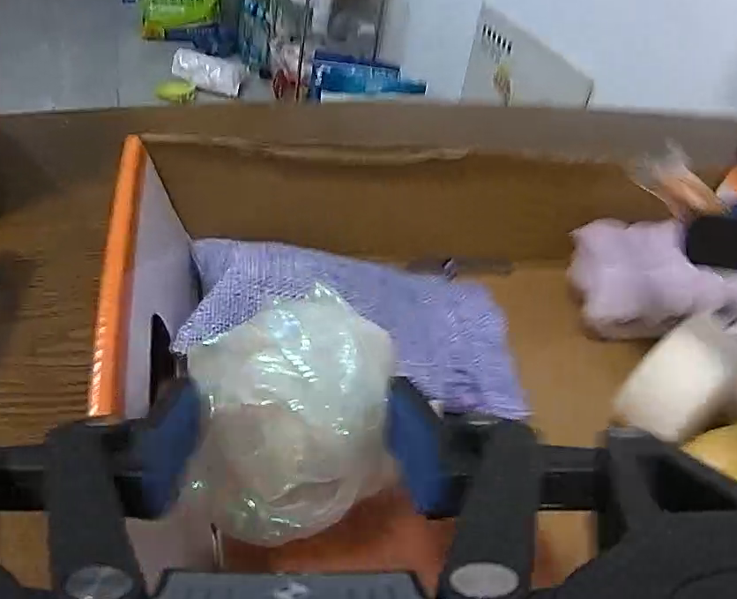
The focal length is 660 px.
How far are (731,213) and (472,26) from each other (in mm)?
1422

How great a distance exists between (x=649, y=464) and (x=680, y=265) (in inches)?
9.61

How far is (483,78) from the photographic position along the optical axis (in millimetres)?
1415

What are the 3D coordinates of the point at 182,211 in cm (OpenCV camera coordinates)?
(-7.6, -3.5, 25.9)

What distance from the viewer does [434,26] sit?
1606 mm

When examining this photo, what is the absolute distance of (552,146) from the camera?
0.473m

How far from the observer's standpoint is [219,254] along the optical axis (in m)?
0.256

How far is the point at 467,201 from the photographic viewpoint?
29.8 cm

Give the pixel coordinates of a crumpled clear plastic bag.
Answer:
(294, 418)

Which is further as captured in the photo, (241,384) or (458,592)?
(241,384)

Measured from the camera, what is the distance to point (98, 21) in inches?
97.77

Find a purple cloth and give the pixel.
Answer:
(368, 312)

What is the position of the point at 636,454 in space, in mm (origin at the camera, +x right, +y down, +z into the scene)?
(41, 24, 94)

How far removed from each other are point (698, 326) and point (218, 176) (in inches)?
7.98

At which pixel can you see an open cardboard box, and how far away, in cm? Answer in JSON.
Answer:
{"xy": [342, 171], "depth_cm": 27.5}

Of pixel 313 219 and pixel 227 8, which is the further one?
pixel 227 8

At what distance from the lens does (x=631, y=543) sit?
0.068m

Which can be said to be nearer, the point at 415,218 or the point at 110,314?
the point at 110,314

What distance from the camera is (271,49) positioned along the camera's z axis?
2102 millimetres

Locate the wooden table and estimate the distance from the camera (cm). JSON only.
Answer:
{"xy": [33, 348], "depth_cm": 24.8}
